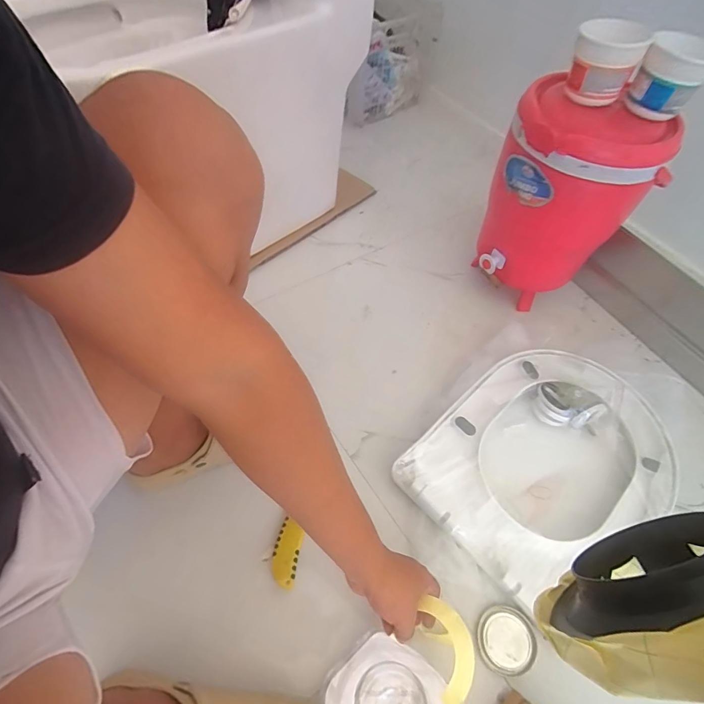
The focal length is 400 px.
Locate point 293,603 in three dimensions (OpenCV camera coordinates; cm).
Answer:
(-14.6, 63.4, 98.0)

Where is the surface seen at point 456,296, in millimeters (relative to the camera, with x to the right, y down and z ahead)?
(220, -116, 854)

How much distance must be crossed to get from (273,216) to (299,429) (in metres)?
0.695

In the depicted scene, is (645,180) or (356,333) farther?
(356,333)

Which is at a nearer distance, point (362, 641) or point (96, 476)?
point (96, 476)

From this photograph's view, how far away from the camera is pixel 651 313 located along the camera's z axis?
0.752 meters

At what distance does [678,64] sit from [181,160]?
0.574 meters

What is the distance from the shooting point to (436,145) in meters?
1.158

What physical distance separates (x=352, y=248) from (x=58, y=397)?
0.706 m

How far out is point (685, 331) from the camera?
2.347ft

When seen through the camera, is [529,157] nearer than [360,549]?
No

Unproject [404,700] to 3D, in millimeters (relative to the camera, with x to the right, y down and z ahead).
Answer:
(63, 418, 460)

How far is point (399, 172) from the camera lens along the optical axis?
1.149 metres

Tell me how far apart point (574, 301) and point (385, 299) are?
1.288 ft

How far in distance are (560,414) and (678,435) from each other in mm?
232

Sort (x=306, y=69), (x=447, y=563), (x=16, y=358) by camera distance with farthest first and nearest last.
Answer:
(x=306, y=69)
(x=447, y=563)
(x=16, y=358)

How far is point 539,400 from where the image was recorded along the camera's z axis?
2.175 feet

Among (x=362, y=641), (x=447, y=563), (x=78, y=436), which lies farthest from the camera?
(x=447, y=563)

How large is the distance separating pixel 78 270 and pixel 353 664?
51.1 centimetres

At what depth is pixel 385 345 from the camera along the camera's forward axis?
0.777 meters

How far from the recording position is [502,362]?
0.693 meters

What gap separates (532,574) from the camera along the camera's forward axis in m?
0.521

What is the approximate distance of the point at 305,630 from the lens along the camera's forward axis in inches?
37.38
